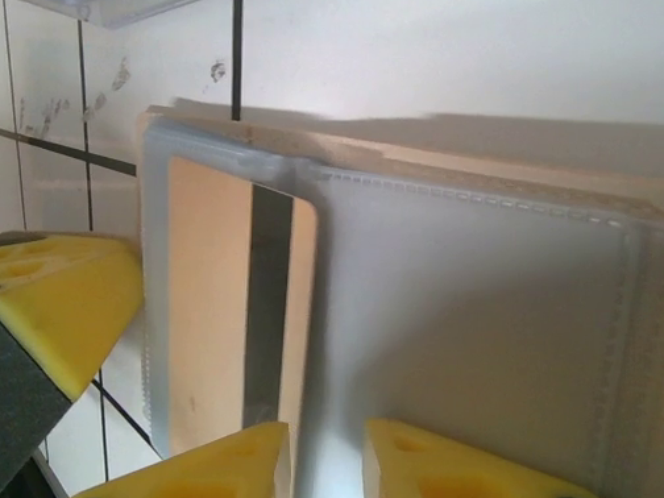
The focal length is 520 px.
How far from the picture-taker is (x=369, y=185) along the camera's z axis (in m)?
0.09

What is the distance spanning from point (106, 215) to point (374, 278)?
0.14 metres

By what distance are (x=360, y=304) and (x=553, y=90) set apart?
0.148 ft

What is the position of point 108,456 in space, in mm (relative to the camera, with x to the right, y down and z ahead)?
(-101, 94, 231)

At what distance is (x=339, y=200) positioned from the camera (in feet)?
0.30

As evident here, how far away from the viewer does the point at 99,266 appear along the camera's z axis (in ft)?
0.46

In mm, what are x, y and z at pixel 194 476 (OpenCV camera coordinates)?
(-19, 31, 70)

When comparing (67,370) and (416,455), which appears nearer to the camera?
(416,455)

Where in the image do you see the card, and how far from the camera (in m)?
(204, 302), 0.119 m

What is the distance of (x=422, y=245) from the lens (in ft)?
0.27

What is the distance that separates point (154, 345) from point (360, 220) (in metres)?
0.09

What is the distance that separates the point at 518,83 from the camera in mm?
74

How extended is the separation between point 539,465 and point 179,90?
0.399 ft

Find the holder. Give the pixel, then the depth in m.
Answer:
[486,302], 0.076 m

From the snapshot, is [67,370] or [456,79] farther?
[67,370]

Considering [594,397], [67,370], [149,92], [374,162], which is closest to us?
[594,397]

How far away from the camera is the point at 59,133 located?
21.5cm

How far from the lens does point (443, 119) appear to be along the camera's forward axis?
83 millimetres

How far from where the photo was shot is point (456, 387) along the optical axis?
8.1 centimetres
